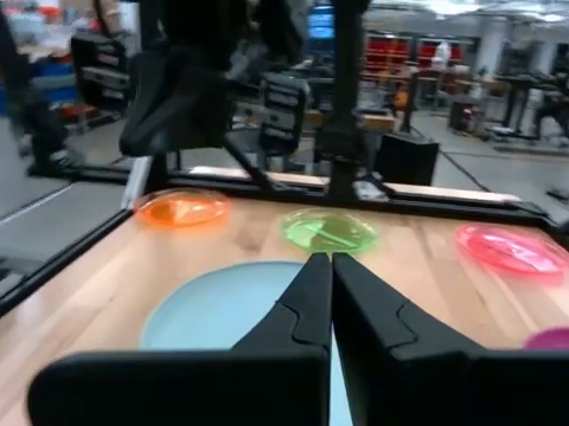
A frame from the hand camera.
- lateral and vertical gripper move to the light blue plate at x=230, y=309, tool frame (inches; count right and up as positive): (-2.8, -7.1)
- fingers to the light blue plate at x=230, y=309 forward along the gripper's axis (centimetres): 24.7
